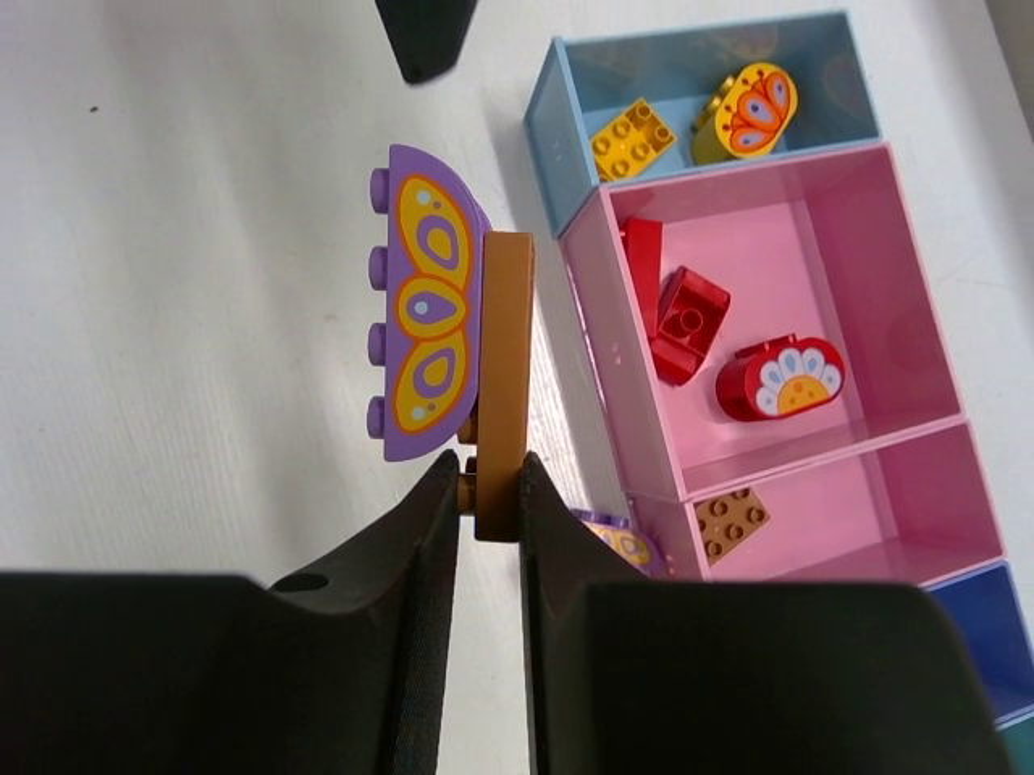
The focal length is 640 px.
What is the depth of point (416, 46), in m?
0.16
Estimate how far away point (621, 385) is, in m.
0.33
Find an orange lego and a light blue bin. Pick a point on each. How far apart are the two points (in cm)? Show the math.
Orange lego: pixel (630, 144), depth ~ 35.3 cm
Light blue bin: pixel (590, 79), depth ~ 33.7 cm
Difference across the image ~ 3.7 cm
Depth difference = 35.3 - 33.7 = 1.6 cm
Total distance = sqrt(difference across the image**2 + depth difference**2) = sqrt(3.7**2 + 1.6**2) = 4.0 cm
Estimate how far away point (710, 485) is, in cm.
29.7
